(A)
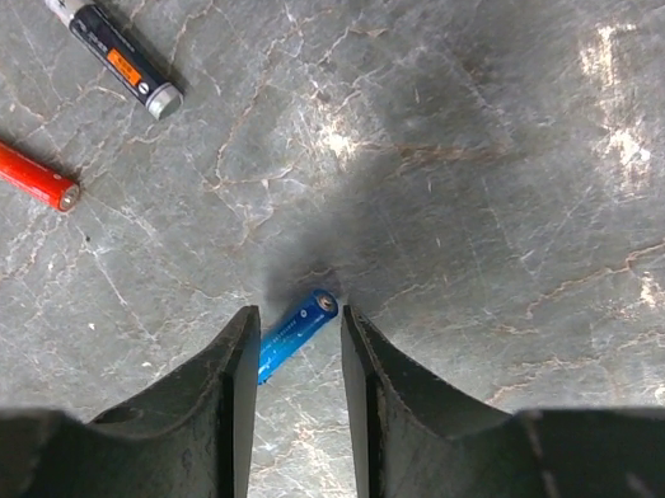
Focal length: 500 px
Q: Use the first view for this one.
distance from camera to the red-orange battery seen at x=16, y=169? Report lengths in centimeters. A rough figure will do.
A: 15 cm
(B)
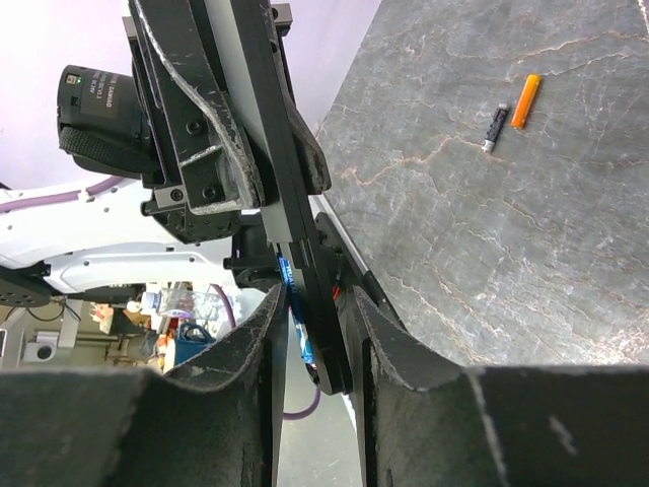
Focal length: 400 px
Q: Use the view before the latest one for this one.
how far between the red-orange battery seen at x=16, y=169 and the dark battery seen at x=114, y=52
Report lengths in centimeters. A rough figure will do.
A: 6 cm
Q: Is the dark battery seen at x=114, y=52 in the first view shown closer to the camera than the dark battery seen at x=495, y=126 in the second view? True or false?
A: True
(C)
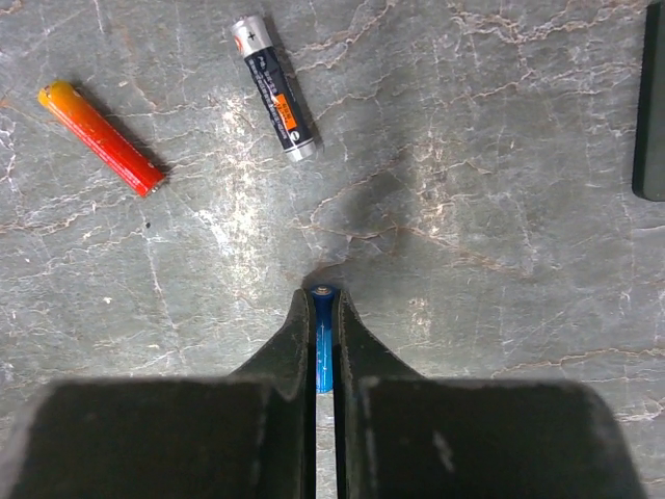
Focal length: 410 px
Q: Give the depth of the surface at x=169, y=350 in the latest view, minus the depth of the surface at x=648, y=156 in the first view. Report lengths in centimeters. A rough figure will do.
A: 6 cm
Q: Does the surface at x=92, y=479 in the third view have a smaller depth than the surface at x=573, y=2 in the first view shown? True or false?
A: True
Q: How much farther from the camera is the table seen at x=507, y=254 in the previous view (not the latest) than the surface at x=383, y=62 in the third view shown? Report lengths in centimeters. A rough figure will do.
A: 20 cm
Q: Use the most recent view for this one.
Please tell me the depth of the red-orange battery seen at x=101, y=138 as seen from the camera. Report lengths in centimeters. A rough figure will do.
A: 13 cm
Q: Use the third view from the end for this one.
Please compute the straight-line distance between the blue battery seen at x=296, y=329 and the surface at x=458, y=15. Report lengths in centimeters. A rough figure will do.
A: 10 cm
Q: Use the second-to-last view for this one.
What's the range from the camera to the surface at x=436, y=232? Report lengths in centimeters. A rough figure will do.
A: 39 cm
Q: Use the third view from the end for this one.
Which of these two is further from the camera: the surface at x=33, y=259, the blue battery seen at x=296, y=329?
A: The surface at x=33, y=259
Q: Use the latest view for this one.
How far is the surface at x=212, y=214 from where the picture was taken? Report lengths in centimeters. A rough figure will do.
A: 14 cm
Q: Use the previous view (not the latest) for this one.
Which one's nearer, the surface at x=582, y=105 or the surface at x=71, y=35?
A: The surface at x=582, y=105
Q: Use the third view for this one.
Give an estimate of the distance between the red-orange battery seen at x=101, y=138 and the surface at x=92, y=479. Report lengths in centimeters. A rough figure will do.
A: 12 cm
